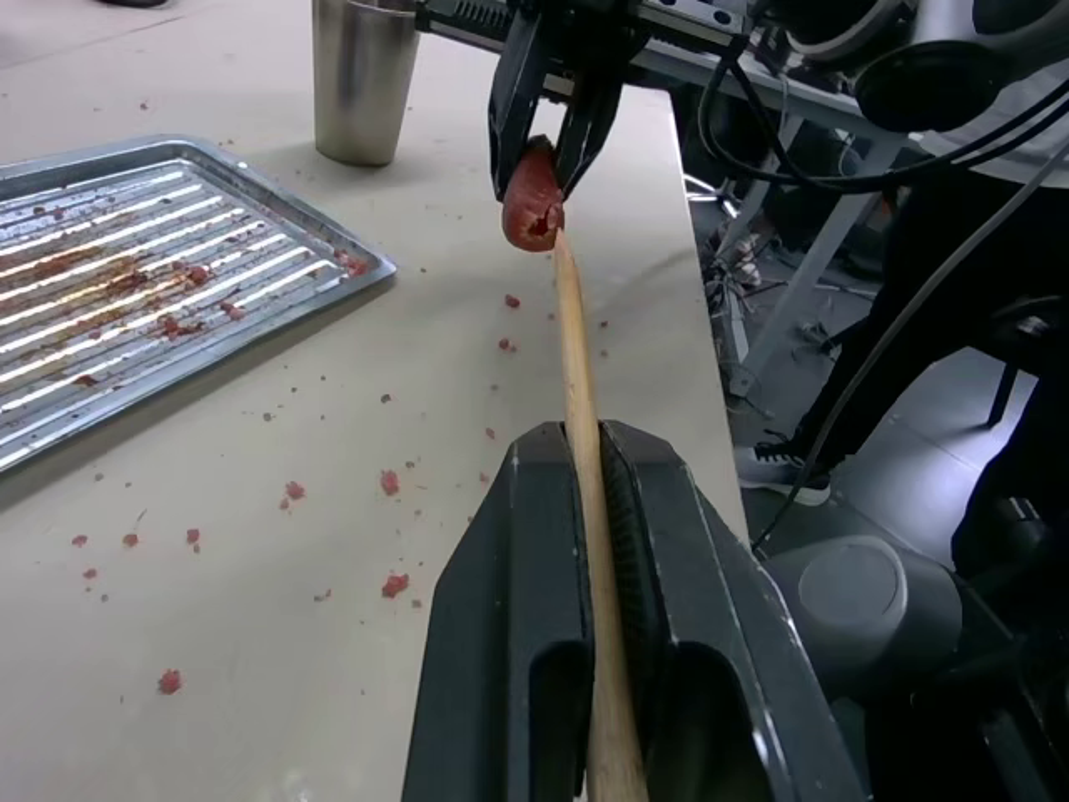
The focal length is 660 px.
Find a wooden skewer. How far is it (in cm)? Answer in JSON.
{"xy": [613, 776], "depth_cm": 6.4}
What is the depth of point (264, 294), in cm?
27.4
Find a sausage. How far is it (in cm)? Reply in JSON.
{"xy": [531, 209], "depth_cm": 19.1}
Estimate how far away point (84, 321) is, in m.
0.24
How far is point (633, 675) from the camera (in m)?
0.07
